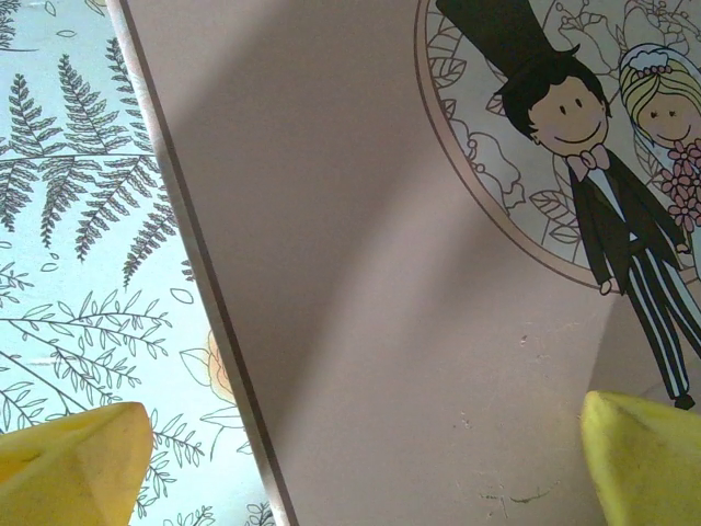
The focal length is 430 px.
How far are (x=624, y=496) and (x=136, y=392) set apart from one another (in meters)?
0.146

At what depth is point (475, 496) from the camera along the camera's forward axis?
0.290 ft

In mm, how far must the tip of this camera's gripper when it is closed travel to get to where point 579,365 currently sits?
51

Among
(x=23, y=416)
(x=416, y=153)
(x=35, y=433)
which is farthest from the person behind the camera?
(x=23, y=416)

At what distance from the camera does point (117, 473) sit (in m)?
0.083

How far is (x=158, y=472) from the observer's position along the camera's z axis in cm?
14.6

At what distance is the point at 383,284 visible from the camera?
92 mm

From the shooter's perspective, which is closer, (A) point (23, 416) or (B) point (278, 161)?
(B) point (278, 161)

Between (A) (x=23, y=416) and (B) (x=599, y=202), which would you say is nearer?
(B) (x=599, y=202)

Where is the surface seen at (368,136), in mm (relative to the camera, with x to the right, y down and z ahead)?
(3, -29, 98)

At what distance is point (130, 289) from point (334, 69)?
0.364 ft

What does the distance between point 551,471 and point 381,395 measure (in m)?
0.042

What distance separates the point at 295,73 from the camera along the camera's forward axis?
0.097 metres

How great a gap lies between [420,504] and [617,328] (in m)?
0.061

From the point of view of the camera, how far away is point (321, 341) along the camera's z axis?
8.7 centimetres

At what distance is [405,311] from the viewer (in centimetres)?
9.2

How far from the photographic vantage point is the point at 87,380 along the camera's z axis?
14.7cm

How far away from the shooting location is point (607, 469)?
0.273 feet

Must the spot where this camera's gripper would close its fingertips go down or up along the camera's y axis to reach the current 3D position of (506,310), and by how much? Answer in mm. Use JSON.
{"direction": "up", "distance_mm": 24}

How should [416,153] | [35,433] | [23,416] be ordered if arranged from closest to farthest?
[35,433] → [416,153] → [23,416]

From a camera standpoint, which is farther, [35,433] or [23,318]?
[23,318]

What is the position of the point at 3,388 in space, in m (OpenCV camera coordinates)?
(-0.117, 0.042, 0.141)

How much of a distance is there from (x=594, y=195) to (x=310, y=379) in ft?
0.269

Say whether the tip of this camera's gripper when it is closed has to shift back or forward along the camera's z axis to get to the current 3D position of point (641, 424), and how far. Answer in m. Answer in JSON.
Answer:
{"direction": "back", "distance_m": 0.020}

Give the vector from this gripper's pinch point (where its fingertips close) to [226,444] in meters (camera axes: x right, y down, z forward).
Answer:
(-0.048, 0.031, 0.059)

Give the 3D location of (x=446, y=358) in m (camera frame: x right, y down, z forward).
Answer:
(0.020, 0.020, 0.091)

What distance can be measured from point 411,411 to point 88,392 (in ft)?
0.393
